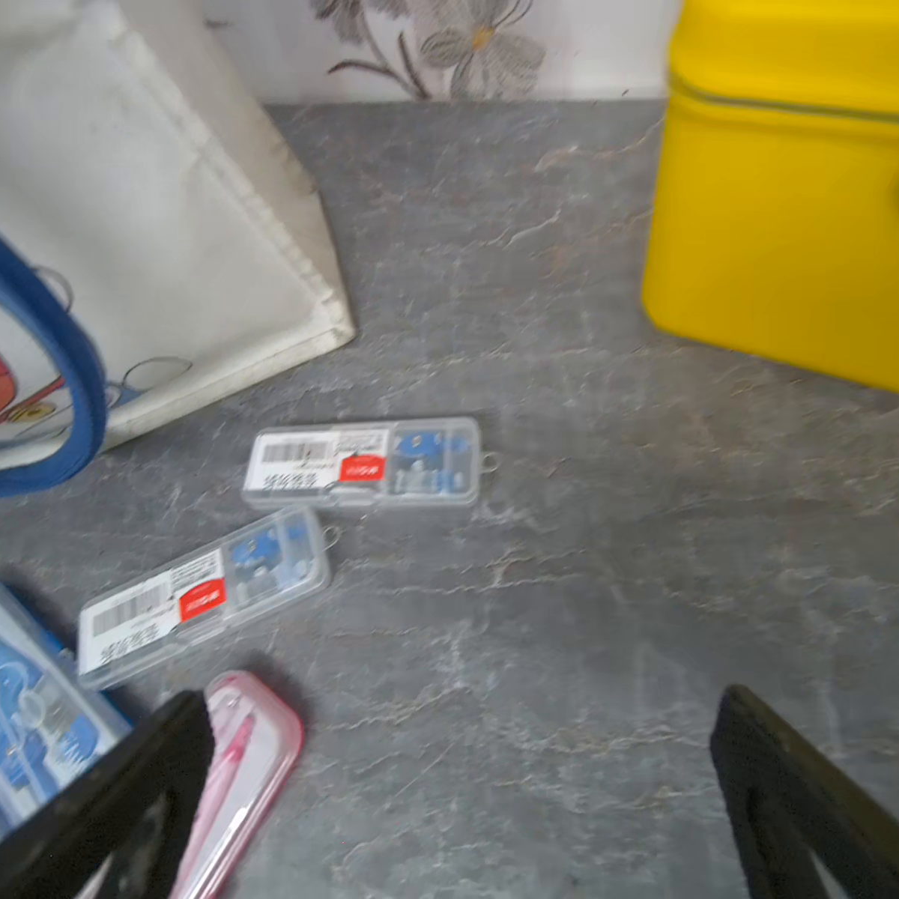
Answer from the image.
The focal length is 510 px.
(1) is the pink case near (255, 725) on the left or right of the robot's hand in this shot?
A) right B) left
Solution: B) left
(2) Which lateral direction should the end effector move to get clear of the small barcode box near (359, 463)?
A) right B) left
Solution: A) right
(3) Which horizontal direction does the yellow box near (804, 267) take toward the pink case near (255, 725) in this image, right or left?
A) right B) left
Solution: B) left
(4) Considering only down and up in the image, which one brings the gripper closer to the yellow box near (804, 267)?
A) down B) up
Solution: B) up
(5) If we drive the gripper forward 10 cm, do the fingertips go past the point where they'd be even with the yellow box near (804, 267)?
A) Yes B) No
Solution: B) No
(6) in the photo, does the yellow box near (804, 267) have to go down or up to get to the small barcode box near (359, 463)?
A) down B) up
Solution: A) down
(7) Does the pink case near (255, 725) need to move down or up in the image so that it reaches the small barcode box near (359, 463)?
A) up B) down
Solution: A) up
